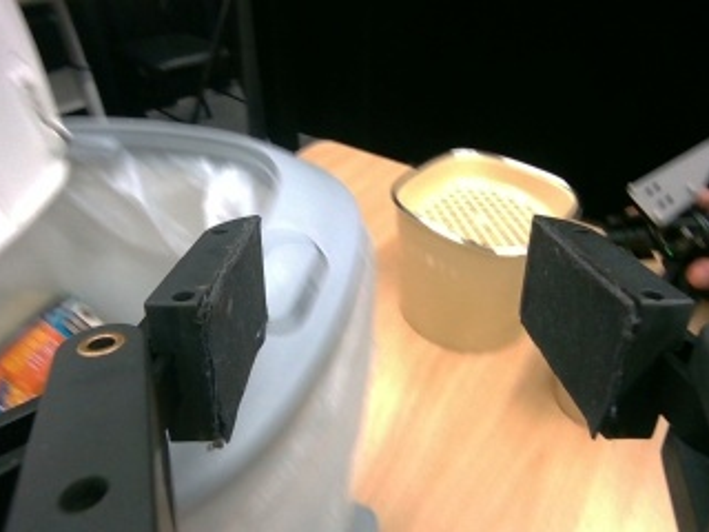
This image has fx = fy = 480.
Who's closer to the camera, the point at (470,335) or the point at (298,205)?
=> the point at (298,205)
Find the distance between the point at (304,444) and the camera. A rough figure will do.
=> 140 millimeters
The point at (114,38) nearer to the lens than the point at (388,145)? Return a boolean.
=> false
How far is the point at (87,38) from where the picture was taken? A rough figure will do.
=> 1983 millimeters
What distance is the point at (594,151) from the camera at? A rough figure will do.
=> 950 millimeters
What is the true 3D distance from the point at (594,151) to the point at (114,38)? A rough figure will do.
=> 2036 millimeters
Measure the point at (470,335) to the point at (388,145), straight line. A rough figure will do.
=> 1130 millimeters
